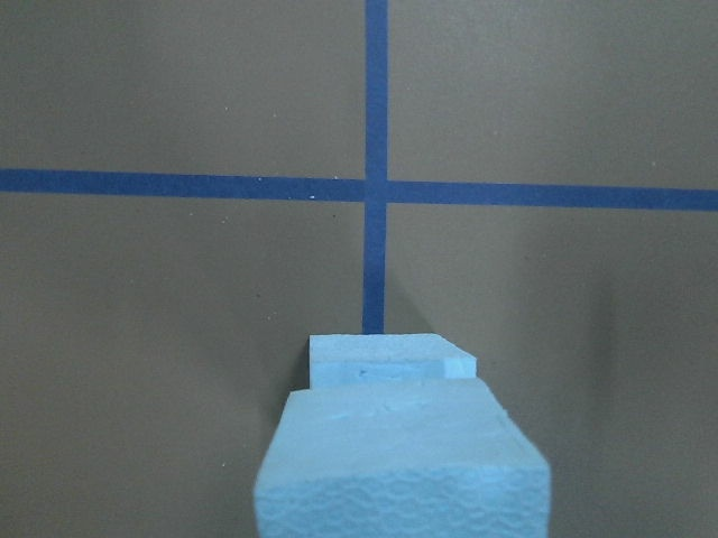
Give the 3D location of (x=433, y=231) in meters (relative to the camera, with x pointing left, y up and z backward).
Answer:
(-0.034, 0.018, -0.239)

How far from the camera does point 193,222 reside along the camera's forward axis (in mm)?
230

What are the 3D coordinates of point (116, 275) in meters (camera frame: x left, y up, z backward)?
(0.107, -0.002, -0.229)

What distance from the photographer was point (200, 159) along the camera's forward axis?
229 millimetres

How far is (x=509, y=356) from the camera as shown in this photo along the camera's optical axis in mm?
245

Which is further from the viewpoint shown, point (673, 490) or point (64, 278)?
point (673, 490)

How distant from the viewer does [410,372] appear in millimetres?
182

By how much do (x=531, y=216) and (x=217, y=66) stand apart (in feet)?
0.515

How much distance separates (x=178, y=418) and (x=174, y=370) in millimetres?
22

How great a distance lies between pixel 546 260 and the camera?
0.802 feet

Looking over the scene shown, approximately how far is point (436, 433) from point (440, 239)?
13.5 centimetres

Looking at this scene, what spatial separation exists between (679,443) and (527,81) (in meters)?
0.190

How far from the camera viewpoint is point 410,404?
132 mm

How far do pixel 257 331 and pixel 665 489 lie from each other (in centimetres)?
21.4

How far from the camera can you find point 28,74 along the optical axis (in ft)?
0.727

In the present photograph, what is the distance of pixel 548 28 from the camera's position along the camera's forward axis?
23.9 cm

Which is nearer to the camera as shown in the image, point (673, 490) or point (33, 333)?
point (33, 333)

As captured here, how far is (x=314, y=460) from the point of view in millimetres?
109

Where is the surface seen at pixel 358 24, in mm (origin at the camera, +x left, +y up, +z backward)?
(0, 110, -232)

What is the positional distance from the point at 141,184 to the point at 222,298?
0.200 ft
